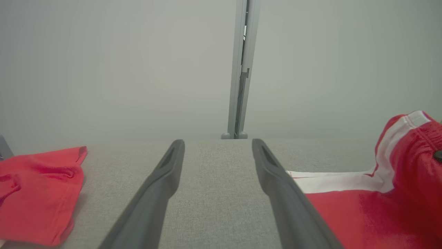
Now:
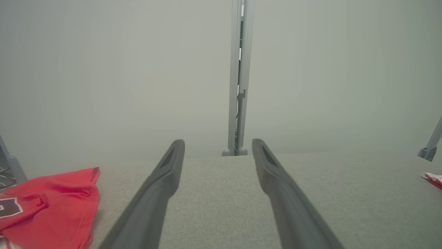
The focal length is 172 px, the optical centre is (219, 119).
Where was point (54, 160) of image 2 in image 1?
[43, 139]
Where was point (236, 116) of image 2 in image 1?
[237, 98]
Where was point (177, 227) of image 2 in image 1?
[171, 215]
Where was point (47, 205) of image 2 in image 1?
[20, 187]
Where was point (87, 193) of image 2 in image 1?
[71, 175]
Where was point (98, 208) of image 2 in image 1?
[82, 191]
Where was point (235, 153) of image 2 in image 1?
[235, 137]
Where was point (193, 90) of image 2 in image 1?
[192, 67]
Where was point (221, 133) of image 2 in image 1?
[221, 116]
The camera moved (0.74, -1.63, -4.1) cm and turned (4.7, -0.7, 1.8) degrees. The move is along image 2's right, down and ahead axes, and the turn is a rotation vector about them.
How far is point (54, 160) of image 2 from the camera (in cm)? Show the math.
In image 1: (43, 139)
Lens distortion: too large to triangulate
Depth by eye ~ 68.6 cm
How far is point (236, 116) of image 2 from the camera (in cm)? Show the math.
In image 1: (237, 98)
Lens distortion: small
With the camera's turn undone = (237, 98) rotated by (-4.7, 0.7, -1.8) degrees = (239, 112)
Disparity in y = 112 - 116 = -4 px, too small to triangulate
Depth by eye ~ 70.8 cm
